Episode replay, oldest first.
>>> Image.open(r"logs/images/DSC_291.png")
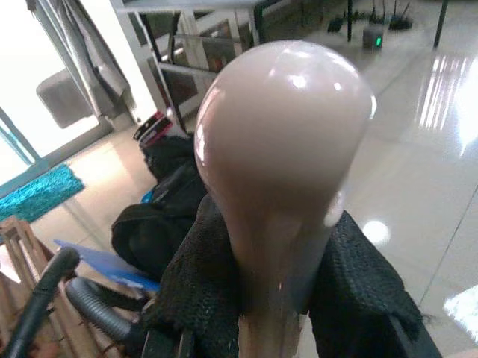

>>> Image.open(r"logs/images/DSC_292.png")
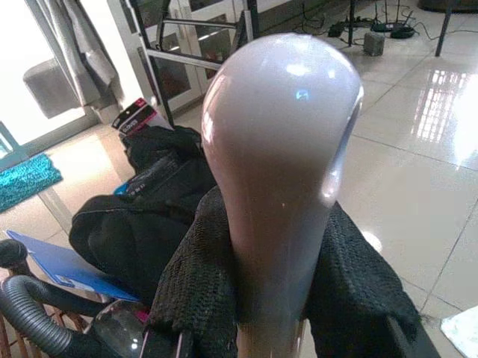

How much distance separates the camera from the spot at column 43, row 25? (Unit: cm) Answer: Roughly 141cm.
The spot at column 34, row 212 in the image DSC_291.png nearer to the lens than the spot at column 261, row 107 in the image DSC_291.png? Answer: No.
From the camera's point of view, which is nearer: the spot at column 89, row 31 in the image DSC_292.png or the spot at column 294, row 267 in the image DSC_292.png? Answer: The spot at column 294, row 267 in the image DSC_292.png.
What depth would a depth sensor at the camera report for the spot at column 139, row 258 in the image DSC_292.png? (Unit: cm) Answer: Roughly 54cm.
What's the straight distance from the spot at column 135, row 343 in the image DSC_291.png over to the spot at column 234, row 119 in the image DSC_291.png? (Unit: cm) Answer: Roughly 57cm.
